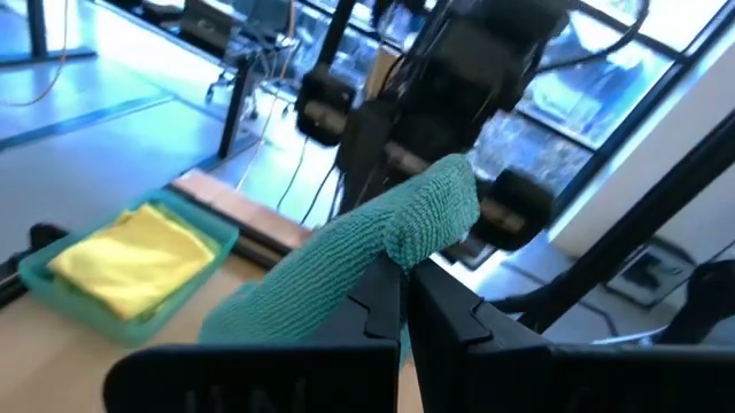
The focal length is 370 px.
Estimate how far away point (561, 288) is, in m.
0.590
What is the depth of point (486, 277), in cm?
264.8
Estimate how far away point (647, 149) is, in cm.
283.9
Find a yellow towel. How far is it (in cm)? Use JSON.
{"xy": [139, 258], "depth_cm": 54.2}
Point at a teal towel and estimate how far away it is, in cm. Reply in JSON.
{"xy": [419, 217], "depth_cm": 10.3}
